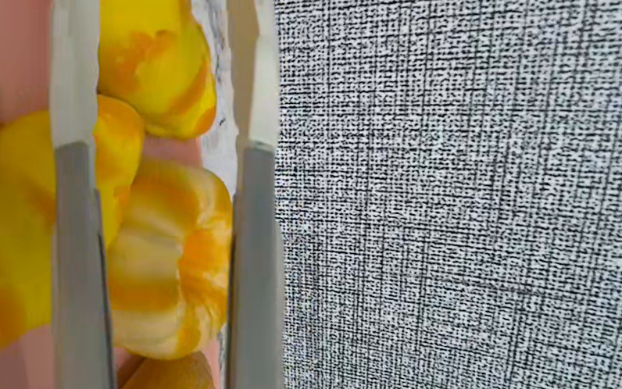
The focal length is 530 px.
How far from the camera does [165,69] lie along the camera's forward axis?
20.6cm

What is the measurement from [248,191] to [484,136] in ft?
1.077

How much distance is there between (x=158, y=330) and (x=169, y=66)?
10.1cm

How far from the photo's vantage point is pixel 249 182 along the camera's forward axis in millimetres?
99

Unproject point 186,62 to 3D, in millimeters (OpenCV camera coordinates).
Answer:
(-54, -51, 215)

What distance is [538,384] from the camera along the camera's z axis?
0.444 metres

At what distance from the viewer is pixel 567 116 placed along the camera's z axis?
0.385 meters

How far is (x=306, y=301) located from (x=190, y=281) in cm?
25.1

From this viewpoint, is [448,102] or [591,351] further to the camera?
[591,351]

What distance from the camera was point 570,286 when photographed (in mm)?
416

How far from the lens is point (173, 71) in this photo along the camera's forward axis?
21.0 centimetres

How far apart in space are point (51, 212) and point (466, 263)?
34.1cm

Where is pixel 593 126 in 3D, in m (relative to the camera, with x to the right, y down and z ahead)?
(0.164, -0.037, 0.384)

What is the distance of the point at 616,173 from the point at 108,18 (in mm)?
331

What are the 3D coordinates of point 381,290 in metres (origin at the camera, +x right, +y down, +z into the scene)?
(0.050, 0.075, 0.456)

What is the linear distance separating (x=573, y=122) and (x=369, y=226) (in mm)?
144

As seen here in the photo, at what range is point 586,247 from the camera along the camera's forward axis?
0.406 m

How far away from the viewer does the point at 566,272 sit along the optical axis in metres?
0.415

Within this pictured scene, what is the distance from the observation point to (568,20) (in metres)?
0.370
